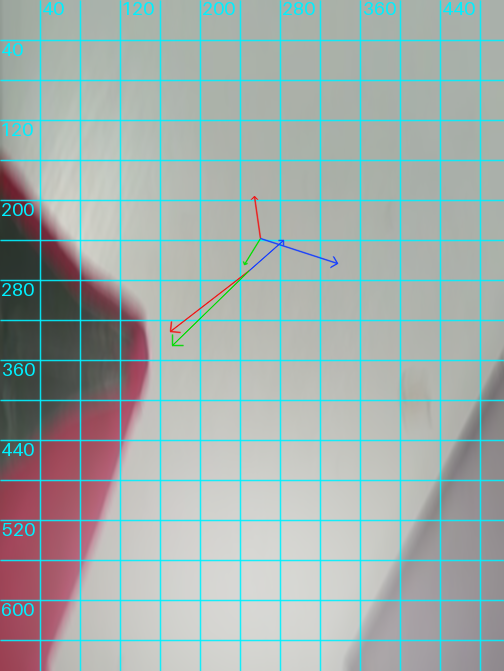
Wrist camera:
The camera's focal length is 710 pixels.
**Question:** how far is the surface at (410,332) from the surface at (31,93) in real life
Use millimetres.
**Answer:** ~265 millimetres

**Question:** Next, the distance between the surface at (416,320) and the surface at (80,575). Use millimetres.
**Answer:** Estimated: 260 millimetres.

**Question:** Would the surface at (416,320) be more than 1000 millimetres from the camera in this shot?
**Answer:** no

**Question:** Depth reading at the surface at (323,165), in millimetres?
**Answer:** 416 millimetres from the camera.

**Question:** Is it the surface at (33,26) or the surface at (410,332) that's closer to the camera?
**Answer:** The surface at (33,26) is closest.

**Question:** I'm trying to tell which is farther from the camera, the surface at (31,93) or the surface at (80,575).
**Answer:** The surface at (80,575) is deeper.

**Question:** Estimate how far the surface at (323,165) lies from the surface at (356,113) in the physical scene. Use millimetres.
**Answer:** Close to 34 millimetres.

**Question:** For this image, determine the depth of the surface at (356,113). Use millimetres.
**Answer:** It's about 415 millimetres away.

